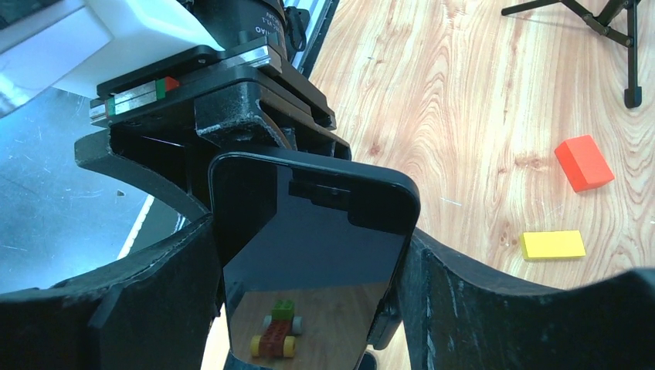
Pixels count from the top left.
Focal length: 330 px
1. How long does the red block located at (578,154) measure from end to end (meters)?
Approx. 0.053 meters
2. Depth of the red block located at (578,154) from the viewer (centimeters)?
Approx. 32.7 centimeters
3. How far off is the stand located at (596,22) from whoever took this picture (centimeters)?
Approx. 38.1 centimeters
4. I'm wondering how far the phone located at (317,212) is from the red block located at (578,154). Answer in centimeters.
Approx. 33.4 centimeters
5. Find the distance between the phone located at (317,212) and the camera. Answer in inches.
Approx. 4.5 inches
